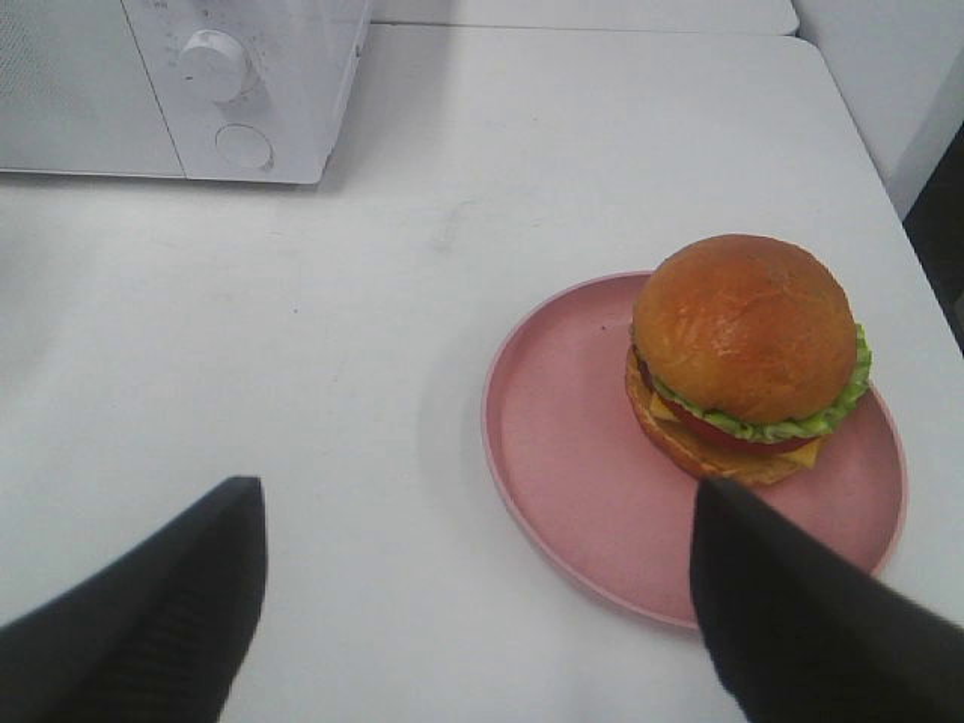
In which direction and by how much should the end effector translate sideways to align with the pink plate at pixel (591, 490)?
6 cm right or so.
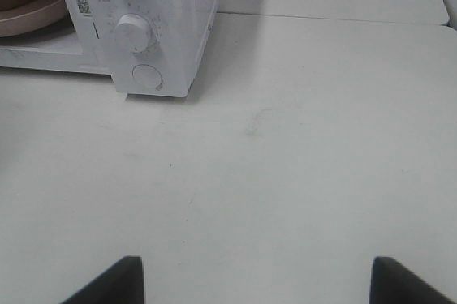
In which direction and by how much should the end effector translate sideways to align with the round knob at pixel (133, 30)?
13 cm left or so.
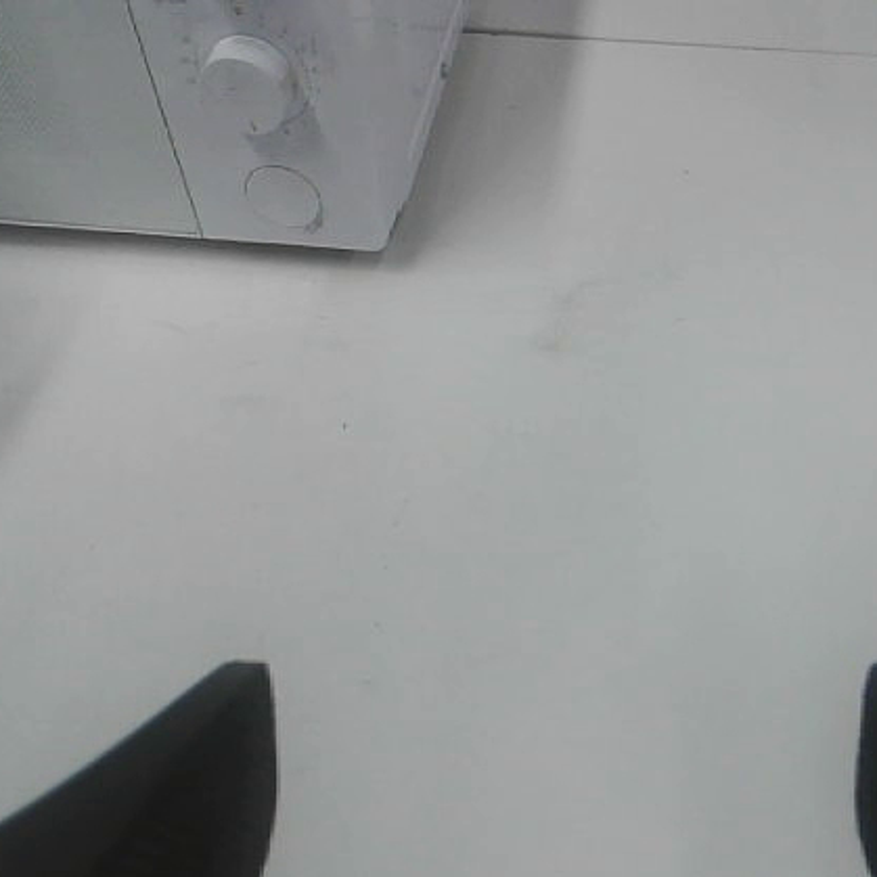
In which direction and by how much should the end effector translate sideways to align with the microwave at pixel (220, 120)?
15 cm left or so.
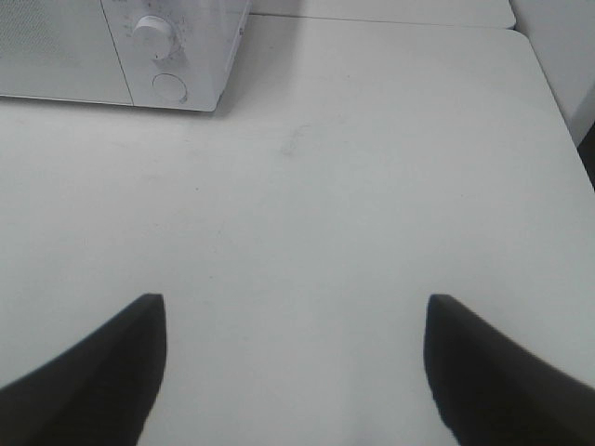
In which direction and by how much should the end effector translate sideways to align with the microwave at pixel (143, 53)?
14 cm left or so.
